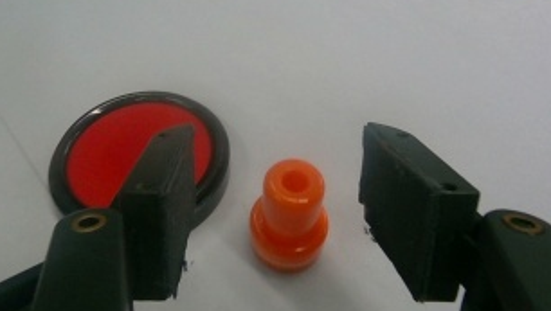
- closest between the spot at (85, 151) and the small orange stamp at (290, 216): small orange stamp at (290, 216)
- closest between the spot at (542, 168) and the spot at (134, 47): spot at (542, 168)
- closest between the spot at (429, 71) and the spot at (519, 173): spot at (519, 173)
